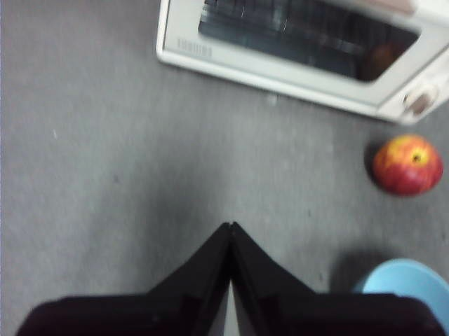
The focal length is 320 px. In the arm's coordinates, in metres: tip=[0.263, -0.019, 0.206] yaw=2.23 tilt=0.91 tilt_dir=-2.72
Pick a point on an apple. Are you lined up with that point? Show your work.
Apple: pixel (406, 164)
Where the gripper would land, going straight down: (169, 304)
Offset right in the image ≈ 0.263 m
Offset up in the image ≈ 0.157 m
Image right, in the arm's axes = (cos(yaw), sin(yaw)) = (cos(2.23), sin(2.23)) = (-0.612, 0.790)
Image up, in the arm's axes = (-sin(yaw), cos(yaw)) = (-0.790, -0.612)
Move = offset right × image right + offset up × image up = 0.263 × (-0.612, 0.790) + 0.157 × (-0.790, -0.612) = (-0.285, 0.112) m
New position = tip + move = (0.263, -0.019) + (-0.285, 0.112) = (-0.022, 0.093) m
Length of the move = √((-0.285)² + 0.112²) = 0.306 m
Lined up (within 0.02 m)? 0.306 ≥ 0.02, so no
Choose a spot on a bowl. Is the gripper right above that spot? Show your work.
Bowl: pixel (410, 281)
Where the gripper would land, going straight down: (169, 304)
Offset right in the image ≈ 0.237 m
Offset up in the image ≈ 0.023 m
Image right, in the arm's axes = (cos(yaw), sin(yaw)) = (cos(2.23), sin(2.23)) = (-0.612, 0.790)
Image up, in the arm's axes = (-sin(yaw), cos(yaw)) = (-0.790, -0.612)
Move = offset right × image right + offset up × image up = 0.237 × (-0.612, 0.790) + 0.023 × (-0.790, -0.612) = (-0.163, 0.173) m
New position = tip + move = (0.263, -0.019) + (-0.163, 0.173) = (0.100, 0.154) m
Length of the move = √((-0.163)² + 0.173²) = 0.238 m
Lined up (within 0.02 m)? 0.238 ≥ 0.02, so no
